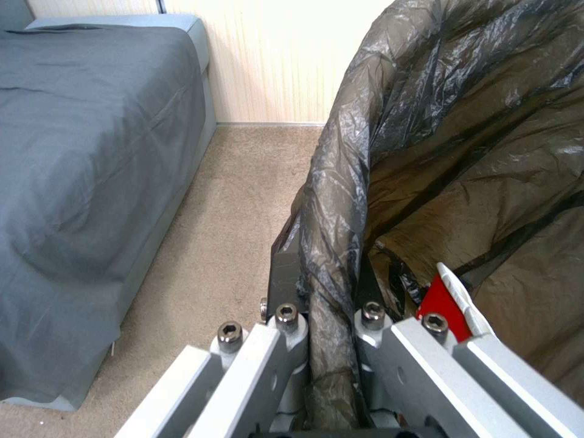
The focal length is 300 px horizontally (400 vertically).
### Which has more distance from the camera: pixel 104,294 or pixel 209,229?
pixel 209,229

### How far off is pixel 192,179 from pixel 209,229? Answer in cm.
18.9 cm

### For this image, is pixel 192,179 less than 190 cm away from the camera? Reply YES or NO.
YES

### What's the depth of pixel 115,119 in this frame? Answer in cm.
52.9 cm

